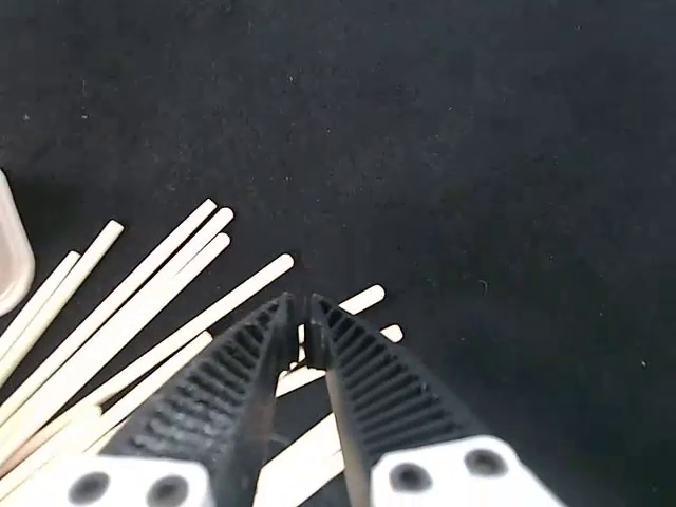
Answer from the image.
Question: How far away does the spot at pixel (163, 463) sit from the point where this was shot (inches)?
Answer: About 3.1 in from the camera.

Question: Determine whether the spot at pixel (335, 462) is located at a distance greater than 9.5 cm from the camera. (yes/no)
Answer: Yes.

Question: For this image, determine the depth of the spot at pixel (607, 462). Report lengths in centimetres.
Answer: Approximately 15.6 cm.

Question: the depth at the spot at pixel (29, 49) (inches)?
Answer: About 8.7 in from the camera.

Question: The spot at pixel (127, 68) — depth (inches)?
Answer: 8.3 in or so.

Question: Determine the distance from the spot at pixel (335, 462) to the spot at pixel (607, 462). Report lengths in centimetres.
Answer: Just about 8.9 cm.

